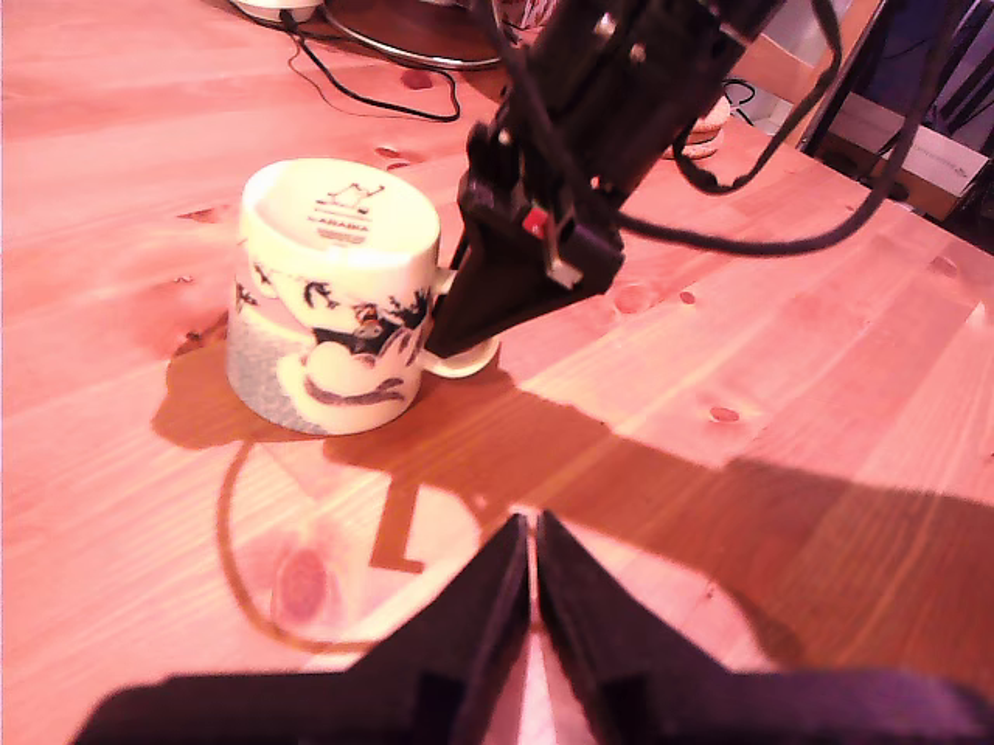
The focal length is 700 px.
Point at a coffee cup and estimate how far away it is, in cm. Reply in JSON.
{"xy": [334, 297], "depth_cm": 24.6}
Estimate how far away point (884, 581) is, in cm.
31.5
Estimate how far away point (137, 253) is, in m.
0.338
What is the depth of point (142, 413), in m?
0.272
